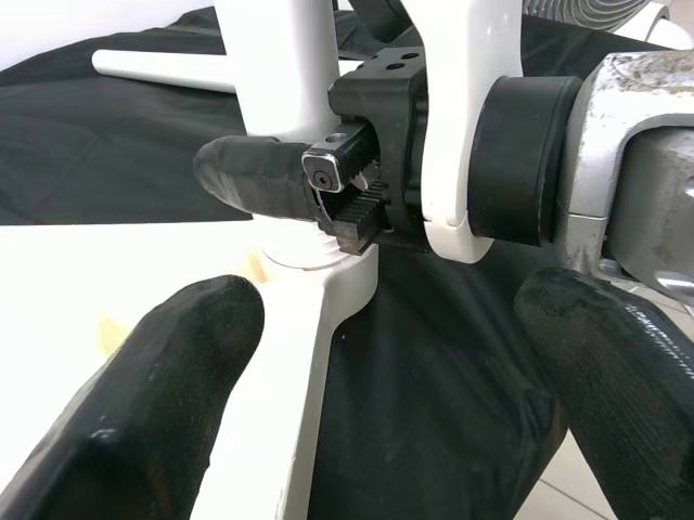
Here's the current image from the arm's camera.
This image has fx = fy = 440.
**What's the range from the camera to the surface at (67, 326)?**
192 millimetres

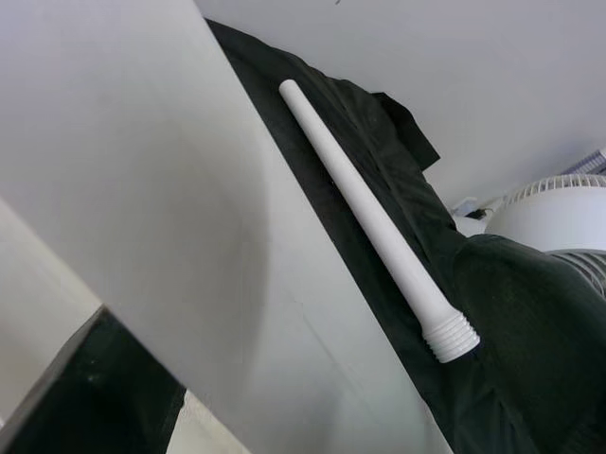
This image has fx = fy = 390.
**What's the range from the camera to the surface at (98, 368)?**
61 millimetres

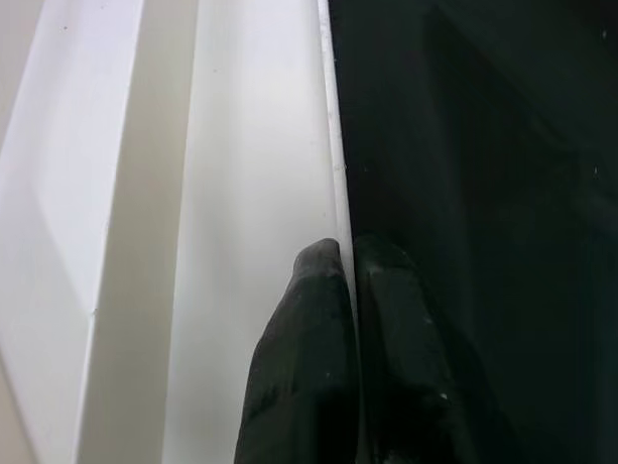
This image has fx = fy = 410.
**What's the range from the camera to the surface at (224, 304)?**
127 millimetres

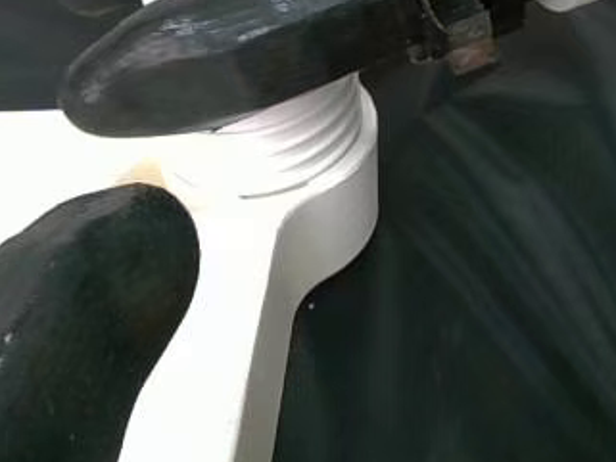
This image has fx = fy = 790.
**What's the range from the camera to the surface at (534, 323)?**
199 millimetres

